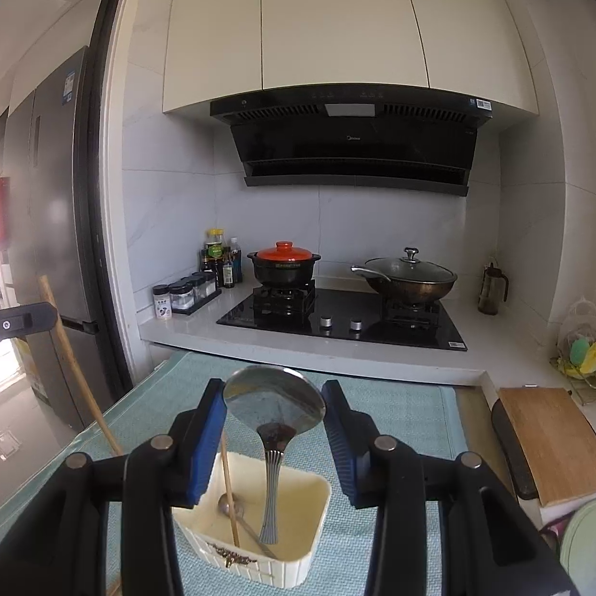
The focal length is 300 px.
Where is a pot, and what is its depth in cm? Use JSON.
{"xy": [286, 264], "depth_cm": 93.3}
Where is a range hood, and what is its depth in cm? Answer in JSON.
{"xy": [358, 134], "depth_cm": 85.7}
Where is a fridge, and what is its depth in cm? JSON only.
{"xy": [57, 128], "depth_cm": 70.7}
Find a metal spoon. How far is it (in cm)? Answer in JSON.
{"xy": [275, 401], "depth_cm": 11.1}
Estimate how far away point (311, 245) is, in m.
1.230
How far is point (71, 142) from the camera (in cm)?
69.9
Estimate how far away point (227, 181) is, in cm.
124.1
